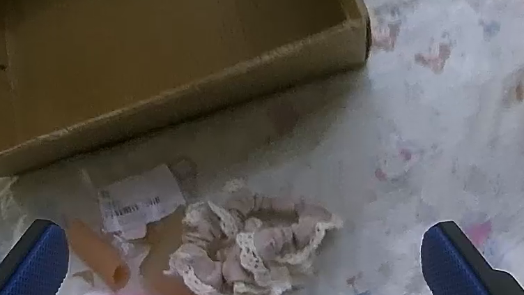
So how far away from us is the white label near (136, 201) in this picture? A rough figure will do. Close to 24 cm.
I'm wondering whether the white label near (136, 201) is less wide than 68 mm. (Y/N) Y
